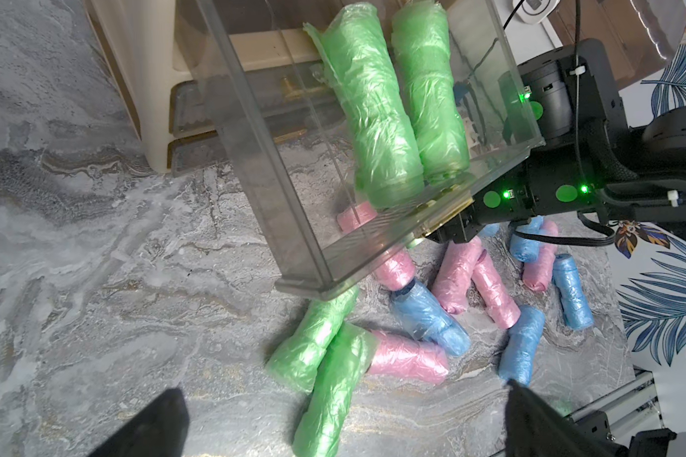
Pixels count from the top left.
Query: How far the fingers are from the green roll seen at 351,350, in centimeters?
Result: 23.9
Query: To get my fingers lined up with the pale-green crinkly plastic roll seen at 421,28, which way and how far do I move sideways, in centimeters? Positive means right.
Result: 4.7
Query: If the gripper moves 14 cm in the direction it points, is it still short of the pale-green crinkly plastic roll seen at 421,28, or not? Return a boolean.
Result: true
